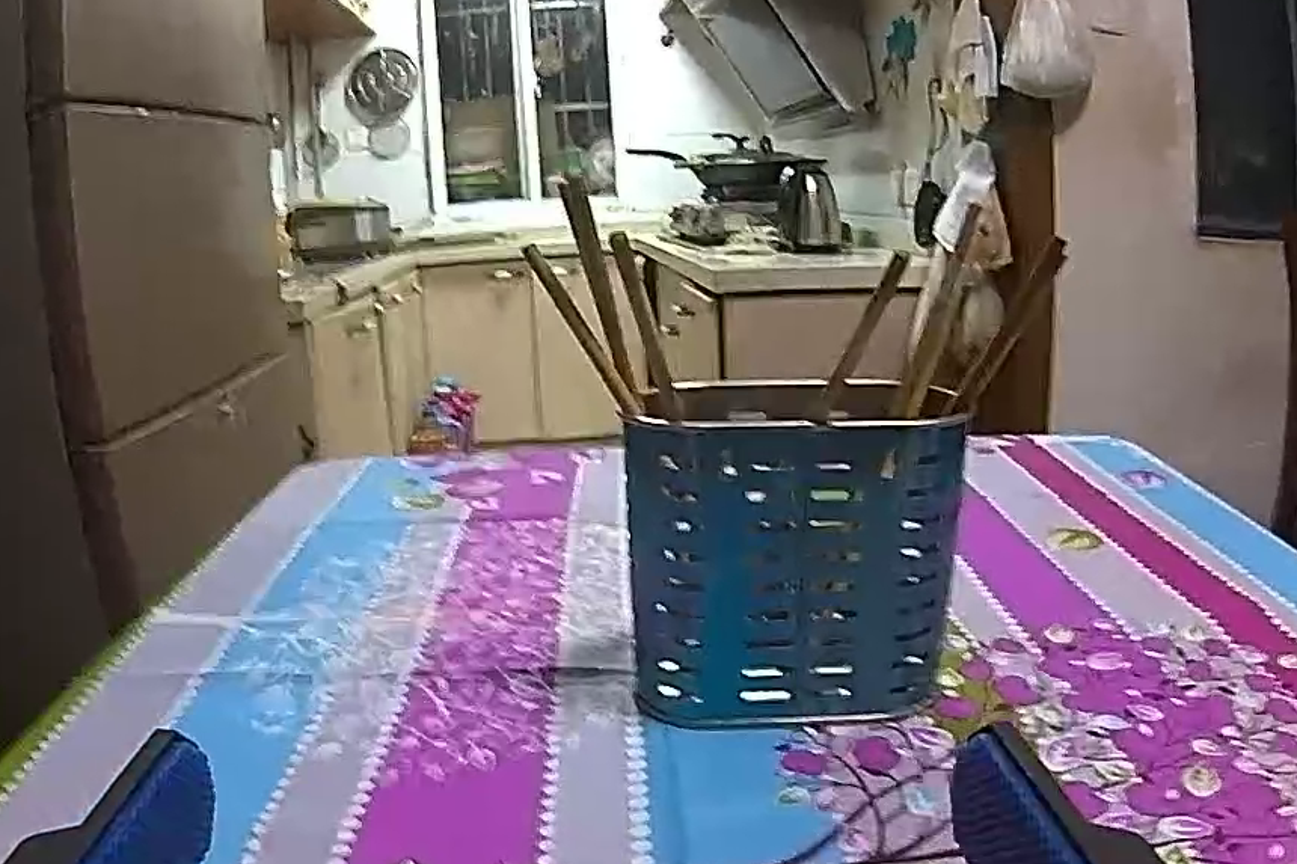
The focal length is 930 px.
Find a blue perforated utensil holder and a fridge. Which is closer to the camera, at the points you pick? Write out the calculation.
Blue perforated utensil holder: pixel (792, 549), depth ~ 38.4 cm
Fridge: pixel (80, 379), depth ~ 85.0 cm
Depths: 38.4 < 85.0
Closer: blue perforated utensil holder
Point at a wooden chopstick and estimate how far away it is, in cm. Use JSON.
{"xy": [625, 398], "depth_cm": 39.8}
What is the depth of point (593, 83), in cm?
357.5
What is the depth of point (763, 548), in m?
0.385
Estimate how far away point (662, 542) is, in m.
0.396
